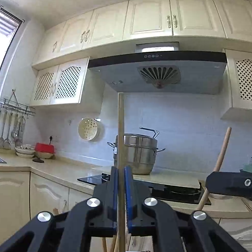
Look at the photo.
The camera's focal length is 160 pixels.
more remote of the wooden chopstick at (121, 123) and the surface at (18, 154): The surface at (18, 154).
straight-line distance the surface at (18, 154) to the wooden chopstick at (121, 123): 146.6 cm.
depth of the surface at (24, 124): 137.8 cm.
